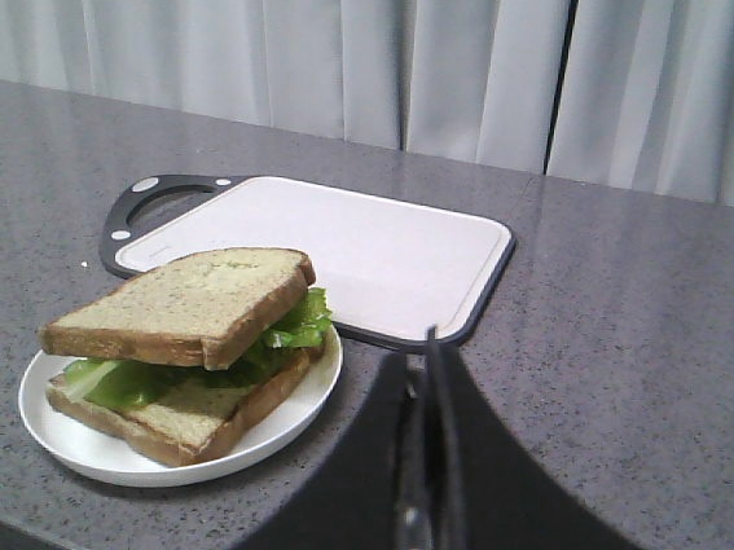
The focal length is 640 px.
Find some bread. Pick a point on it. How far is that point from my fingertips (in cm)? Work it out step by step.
Where the fingertips would meet: pixel (426, 399), depth ≈ 11.7 cm
Bread: pixel (174, 316), depth ≈ 35.2 cm
Ahead = object depth - fingertip depth = 35.2 - 11.7 = 23.5 cm
Right of the fingertips ≈ -13.3 cm
Down from the fingertips ≈ 1.9 cm
Total distance = √(ahead² + right² + down²) = √(23.5² + (-13.3)² + 1.9²) = 27.1 cm
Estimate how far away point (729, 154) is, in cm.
74.8
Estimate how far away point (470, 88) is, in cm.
82.5
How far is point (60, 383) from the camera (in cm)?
36.8
